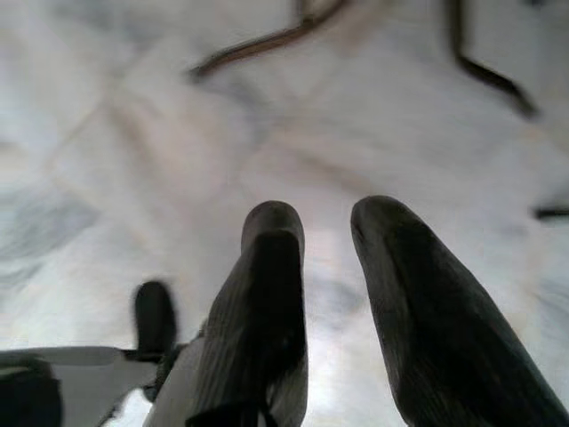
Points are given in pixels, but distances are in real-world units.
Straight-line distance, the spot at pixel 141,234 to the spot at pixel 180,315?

~15.9 centimetres

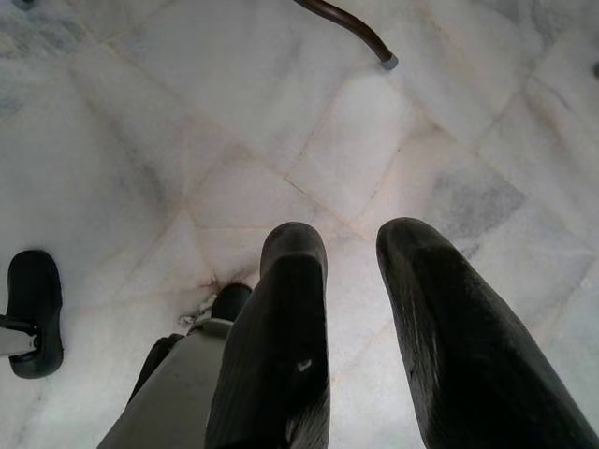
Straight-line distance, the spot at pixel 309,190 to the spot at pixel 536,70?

~51.9 centimetres

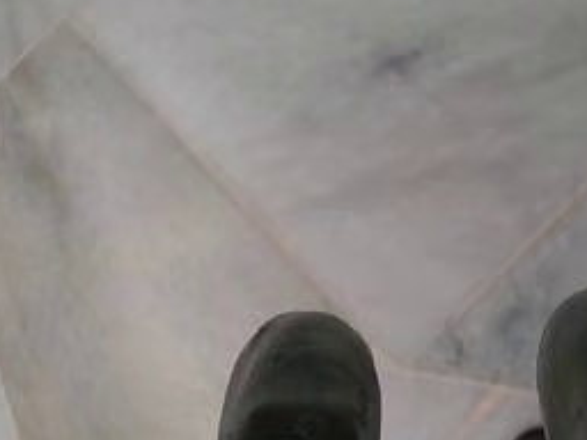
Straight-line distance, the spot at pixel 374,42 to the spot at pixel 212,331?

~24.2 centimetres

